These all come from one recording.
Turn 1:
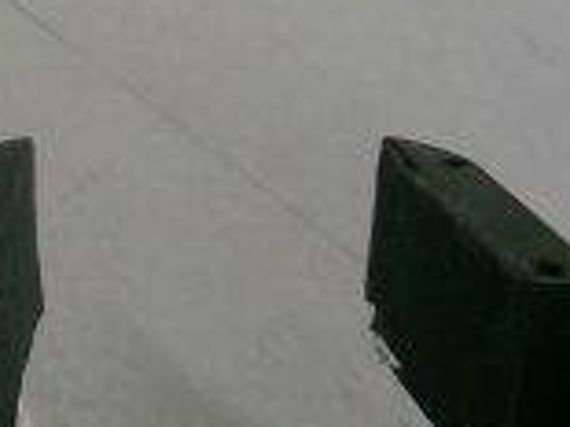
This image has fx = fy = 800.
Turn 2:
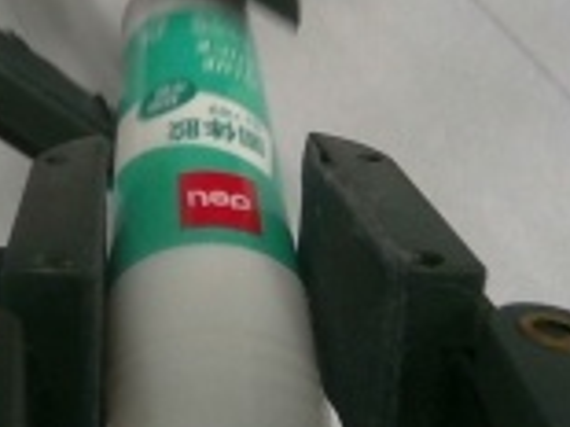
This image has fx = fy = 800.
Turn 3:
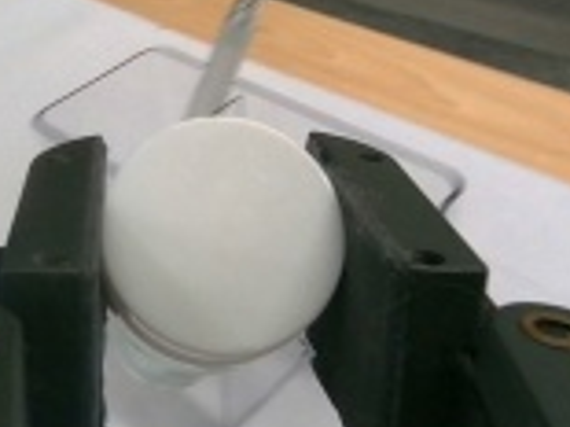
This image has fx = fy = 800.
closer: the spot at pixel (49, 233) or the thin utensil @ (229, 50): The spot at pixel (49, 233)
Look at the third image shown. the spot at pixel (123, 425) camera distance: 0.290 m
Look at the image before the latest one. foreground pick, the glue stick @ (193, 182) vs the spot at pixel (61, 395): The spot at pixel (61, 395)
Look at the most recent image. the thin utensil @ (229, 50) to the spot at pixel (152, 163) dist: 0.179 m
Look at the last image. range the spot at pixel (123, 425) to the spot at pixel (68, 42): 0.285 m
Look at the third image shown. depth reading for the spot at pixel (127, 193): 0.089 m
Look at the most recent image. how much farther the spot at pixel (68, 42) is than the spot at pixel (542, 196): 0.109 m
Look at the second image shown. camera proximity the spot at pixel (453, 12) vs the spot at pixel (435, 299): The spot at pixel (435, 299)
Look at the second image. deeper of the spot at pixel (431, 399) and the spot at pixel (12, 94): The spot at pixel (12, 94)
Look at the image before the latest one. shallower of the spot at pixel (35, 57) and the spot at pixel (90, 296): The spot at pixel (90, 296)
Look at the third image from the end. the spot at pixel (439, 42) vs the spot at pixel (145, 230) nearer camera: The spot at pixel (145, 230)
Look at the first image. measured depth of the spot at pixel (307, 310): 0.162 m
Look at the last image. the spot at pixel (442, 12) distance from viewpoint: 1.761 m
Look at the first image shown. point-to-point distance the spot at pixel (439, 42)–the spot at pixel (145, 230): 0.095 m
